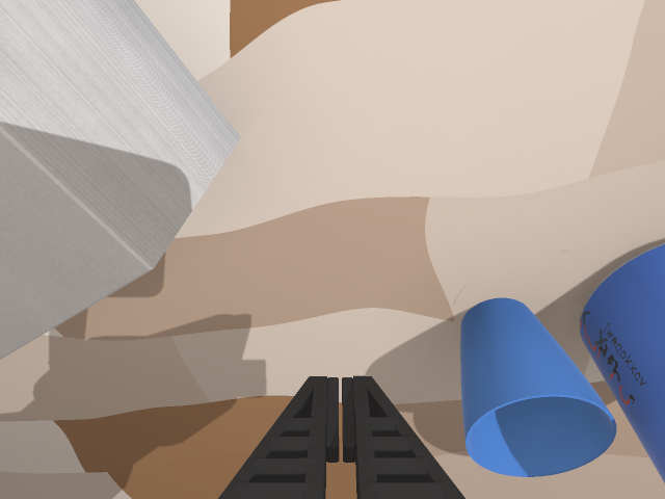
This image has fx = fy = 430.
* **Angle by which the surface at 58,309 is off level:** 0°
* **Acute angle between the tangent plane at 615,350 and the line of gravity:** 0°
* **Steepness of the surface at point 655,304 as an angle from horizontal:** 90°
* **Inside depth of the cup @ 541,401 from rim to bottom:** 5.2 centimeters
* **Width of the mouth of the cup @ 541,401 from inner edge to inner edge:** 4.6 centimeters
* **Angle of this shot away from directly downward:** 35°
